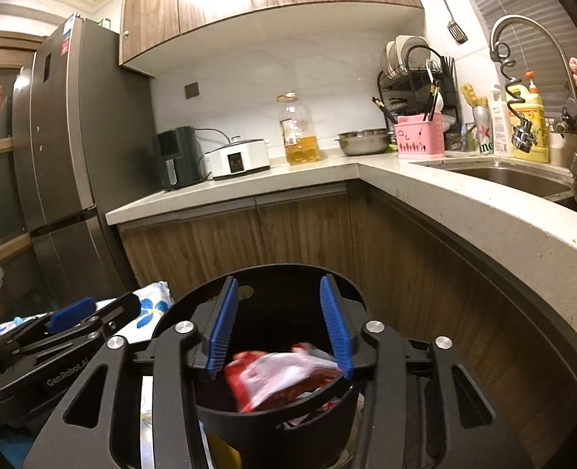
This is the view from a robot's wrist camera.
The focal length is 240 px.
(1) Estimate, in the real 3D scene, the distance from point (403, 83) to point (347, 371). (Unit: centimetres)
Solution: 126.1 cm
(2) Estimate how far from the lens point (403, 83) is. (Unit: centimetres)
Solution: 89.5 cm
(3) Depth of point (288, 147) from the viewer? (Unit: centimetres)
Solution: 101.4 cm
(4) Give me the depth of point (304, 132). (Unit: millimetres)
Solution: 991 mm
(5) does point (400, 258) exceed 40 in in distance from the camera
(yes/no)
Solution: no
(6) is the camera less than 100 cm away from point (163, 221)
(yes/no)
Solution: yes
